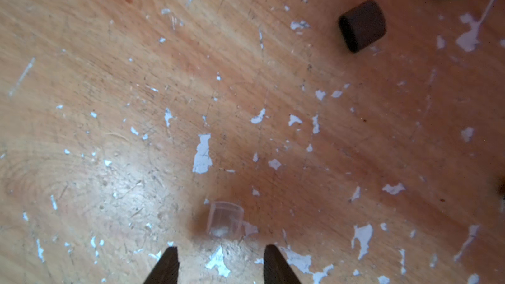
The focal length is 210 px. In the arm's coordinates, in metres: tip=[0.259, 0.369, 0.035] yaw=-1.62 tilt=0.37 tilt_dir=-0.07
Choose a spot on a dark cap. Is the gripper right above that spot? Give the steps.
Dark cap: at (361, 25)
Spot straight below the gripper: (223, 235)
Error right in the picture ~ 0.060 m
Error up in the picture ~ 0.098 m
Picture right, in the arm's axes = (cos(yaw), sin(yaw)) = (cos(-1.62), sin(-1.62)) = (-0.049, -0.999)
Picture up, in the arm's axes = (-sin(yaw), cos(yaw)) = (0.999, -0.049)
Move = error right * picture right + error up * picture up = 0.060 * (-0.049, -0.999) + 0.098 * (0.999, -0.049) = (0.095, -0.065) m
Goal = tip + move = (0.259, 0.369) + (0.095, -0.065) = (0.354, 0.304) m
Distance to move = sqrt(0.095**2 + (-0.065)**2) = 0.115 m
Lined up (within 0.02 m)? 0.115 >= 0.02, so no
